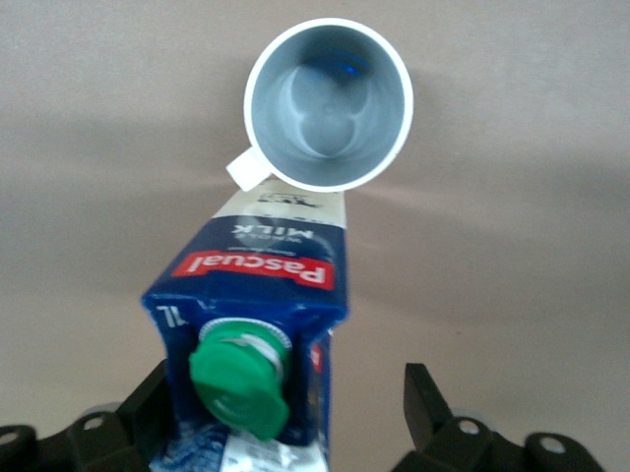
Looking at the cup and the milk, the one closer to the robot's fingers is the milk.
